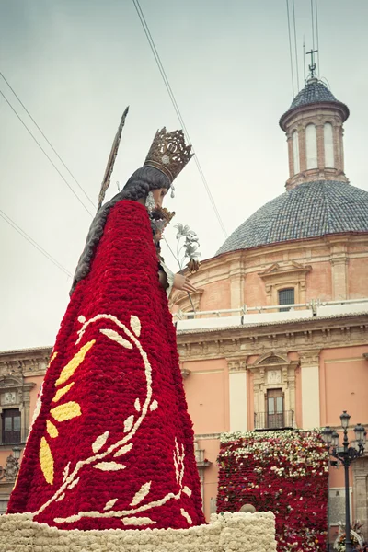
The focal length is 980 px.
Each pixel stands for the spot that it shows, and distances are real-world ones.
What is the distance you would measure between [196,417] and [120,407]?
20.2 m

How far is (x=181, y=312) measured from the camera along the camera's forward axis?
95.2ft

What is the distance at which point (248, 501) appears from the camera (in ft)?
74.9

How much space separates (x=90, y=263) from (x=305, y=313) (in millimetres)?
20179

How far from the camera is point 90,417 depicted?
18.3ft

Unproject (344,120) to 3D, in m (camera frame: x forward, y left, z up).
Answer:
(34.47, -5.64, 5.45)

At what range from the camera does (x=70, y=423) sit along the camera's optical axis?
5711 millimetres

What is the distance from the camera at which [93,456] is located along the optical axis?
5.48 metres

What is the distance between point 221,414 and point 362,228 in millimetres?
7527

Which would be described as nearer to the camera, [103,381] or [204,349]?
[103,381]

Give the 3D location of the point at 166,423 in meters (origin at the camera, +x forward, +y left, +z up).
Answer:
(5.86, 0.10, -0.88)

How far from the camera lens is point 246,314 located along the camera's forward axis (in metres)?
27.7

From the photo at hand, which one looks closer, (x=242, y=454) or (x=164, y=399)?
(x=164, y=399)

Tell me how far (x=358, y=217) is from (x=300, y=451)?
9.19 meters

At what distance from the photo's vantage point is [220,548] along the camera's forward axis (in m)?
5.38

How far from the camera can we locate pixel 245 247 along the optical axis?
2959cm

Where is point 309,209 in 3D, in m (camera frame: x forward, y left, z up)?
(30.47, -3.90, 2.07)

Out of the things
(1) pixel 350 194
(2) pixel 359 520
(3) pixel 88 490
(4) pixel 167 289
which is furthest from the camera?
(1) pixel 350 194

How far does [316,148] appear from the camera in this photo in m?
33.7

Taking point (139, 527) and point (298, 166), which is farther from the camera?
point (298, 166)

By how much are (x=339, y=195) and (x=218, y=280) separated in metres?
4.84

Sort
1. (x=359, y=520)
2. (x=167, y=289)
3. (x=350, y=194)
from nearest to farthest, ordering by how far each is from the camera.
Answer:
(x=167, y=289), (x=359, y=520), (x=350, y=194)

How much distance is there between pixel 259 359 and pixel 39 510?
20354mm
